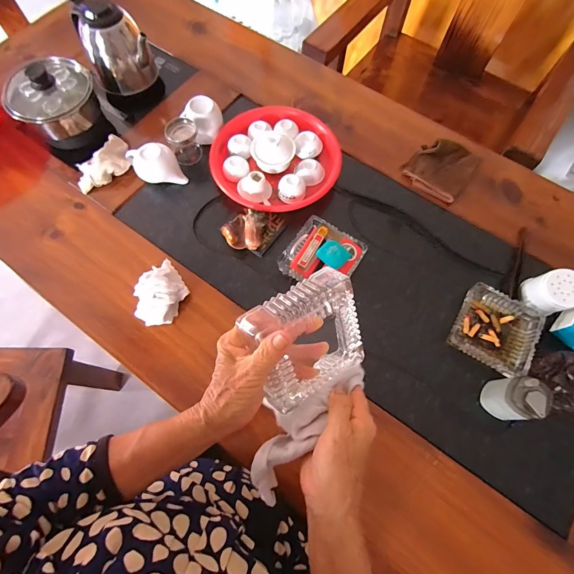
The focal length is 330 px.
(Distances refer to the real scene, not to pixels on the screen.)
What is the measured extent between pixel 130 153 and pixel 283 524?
0.671 metres

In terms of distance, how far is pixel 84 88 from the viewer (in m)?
0.669

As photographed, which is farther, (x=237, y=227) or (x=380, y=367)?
(x=237, y=227)

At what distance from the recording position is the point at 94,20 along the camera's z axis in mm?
654

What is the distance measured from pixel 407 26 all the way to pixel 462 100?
0.465 m

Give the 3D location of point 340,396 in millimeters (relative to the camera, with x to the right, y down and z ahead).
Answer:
(53, 109, 330)

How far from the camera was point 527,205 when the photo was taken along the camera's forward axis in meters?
0.664

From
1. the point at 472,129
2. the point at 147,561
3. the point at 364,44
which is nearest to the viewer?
the point at 147,561

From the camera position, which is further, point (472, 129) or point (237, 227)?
point (472, 129)

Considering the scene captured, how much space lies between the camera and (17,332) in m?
1.273

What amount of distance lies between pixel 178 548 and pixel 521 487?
489 millimetres

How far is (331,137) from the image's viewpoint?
0.679 m

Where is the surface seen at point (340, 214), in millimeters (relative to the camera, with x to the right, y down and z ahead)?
(106, -145, 659)

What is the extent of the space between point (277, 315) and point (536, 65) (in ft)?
5.090

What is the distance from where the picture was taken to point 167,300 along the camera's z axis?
53.8cm

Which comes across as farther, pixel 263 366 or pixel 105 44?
pixel 105 44

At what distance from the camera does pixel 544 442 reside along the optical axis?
504mm

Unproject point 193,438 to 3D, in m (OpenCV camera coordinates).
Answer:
(-0.085, 0.138, 0.300)

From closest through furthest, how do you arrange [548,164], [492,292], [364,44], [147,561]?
[147,561]
[492,292]
[548,164]
[364,44]

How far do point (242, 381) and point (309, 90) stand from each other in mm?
698

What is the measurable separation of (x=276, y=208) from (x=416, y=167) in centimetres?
29.8

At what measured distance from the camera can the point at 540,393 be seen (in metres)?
0.451

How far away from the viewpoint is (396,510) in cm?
48.8
